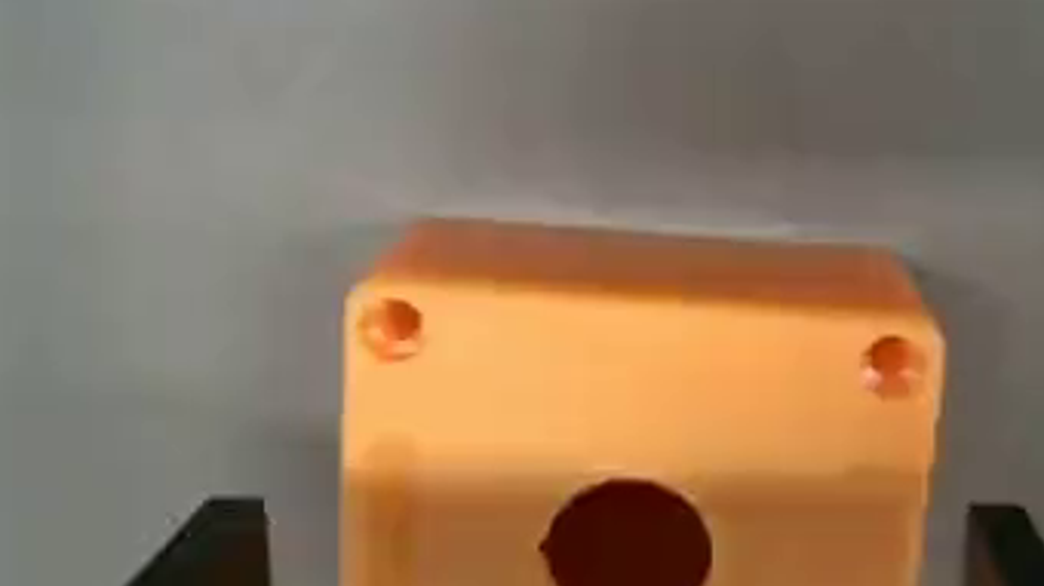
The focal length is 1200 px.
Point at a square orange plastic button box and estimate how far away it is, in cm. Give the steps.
Location: (637, 455)
Endpoints: (344, 490), (920, 529)
Span in pixels = sqrt((920 - 344)^2 + (529 - 490)^2) = 577 px
True span: about 7.5 cm
Depth = focal length * true span / span in pixels = 1200 * 7.5 / 577 = 15.6 cm
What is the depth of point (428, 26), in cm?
17.6
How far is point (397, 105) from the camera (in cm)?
17.8
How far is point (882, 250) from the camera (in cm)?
18.2
